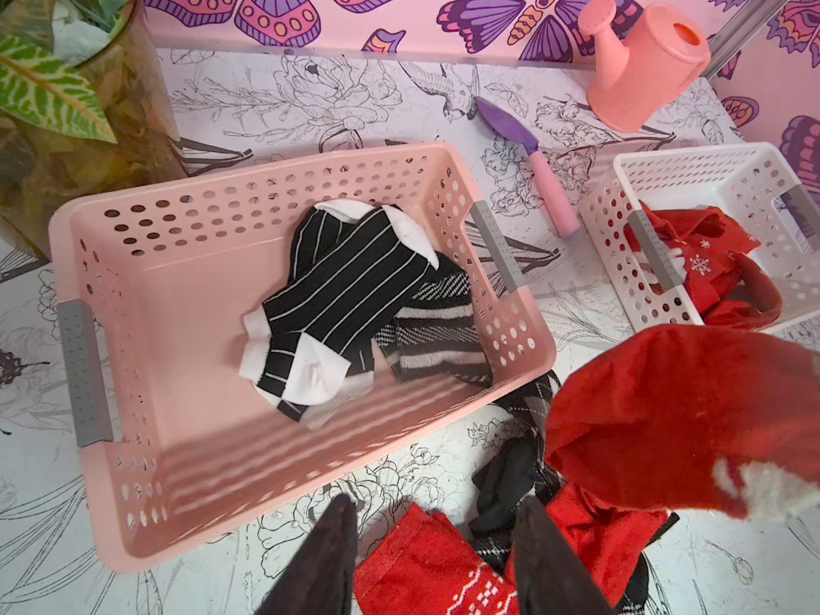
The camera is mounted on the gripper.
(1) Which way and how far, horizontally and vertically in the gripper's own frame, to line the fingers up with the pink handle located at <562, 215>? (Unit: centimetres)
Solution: To line the gripper up with the pink handle located at <562, 215> in its own frame, it should move 14.2 centimetres to the right and 4.6 centimetres down.
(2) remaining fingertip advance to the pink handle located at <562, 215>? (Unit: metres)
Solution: The pink handle located at <562, 215>: 0.383 metres.
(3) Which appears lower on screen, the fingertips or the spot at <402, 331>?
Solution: The fingertips are lower in the shot.
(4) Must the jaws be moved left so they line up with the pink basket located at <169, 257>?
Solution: yep
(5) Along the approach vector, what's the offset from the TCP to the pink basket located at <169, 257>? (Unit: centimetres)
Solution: Estimated 24.2 centimetres.
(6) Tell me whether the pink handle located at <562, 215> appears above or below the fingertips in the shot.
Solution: The pink handle located at <562, 215> appears above the fingertips in the shot.
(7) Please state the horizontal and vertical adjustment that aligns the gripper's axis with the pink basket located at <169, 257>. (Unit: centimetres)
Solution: Aligning the claw with the pink basket located at <169, 257> in the end effector's frame takes 21.9 centimetres to the left and 3.7 centimetres down.
